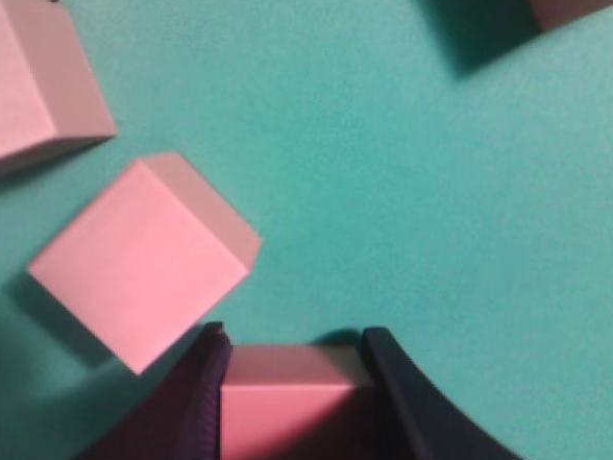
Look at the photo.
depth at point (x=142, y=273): 10 centimeters
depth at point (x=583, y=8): 10 centimeters
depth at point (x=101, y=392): 13 centimeters
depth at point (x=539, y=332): 13 centimeters
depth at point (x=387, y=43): 11 centimeters
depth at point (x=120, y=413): 13 centimeters
